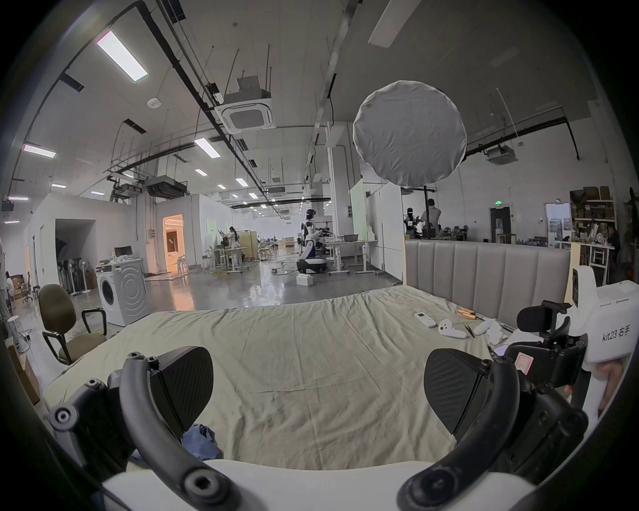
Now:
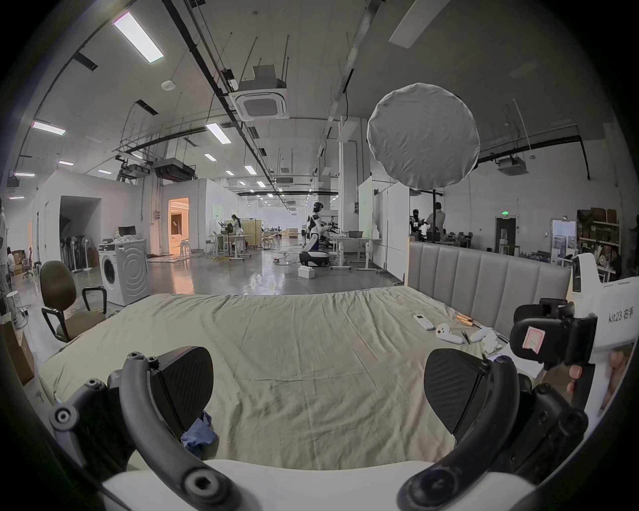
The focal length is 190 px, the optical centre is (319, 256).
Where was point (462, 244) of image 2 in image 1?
[459, 238]
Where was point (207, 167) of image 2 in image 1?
[198, 183]
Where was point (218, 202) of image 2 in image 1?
[212, 217]
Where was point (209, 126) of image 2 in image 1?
[197, 141]
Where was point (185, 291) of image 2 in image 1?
[185, 308]
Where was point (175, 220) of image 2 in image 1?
[171, 238]
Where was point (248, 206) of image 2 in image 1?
[243, 219]
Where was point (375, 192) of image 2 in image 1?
[367, 194]
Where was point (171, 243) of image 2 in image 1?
[168, 261]
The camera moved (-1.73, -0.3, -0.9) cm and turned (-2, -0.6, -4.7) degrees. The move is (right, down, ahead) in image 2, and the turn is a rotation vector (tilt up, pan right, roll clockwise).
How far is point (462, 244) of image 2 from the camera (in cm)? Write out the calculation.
Match in image 1: (459, 238)
Lens distortion: too large to triangulate
Estimated depth ~ 758.9 cm
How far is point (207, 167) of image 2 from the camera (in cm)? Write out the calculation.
Match in image 1: (198, 183)
Lens distortion: too large to triangulate
Estimated depth ~ 642.3 cm
